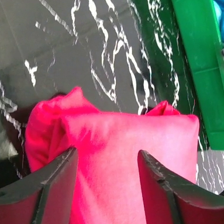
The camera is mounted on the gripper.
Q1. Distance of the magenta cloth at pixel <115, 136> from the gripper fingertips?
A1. 2.6 centimeters

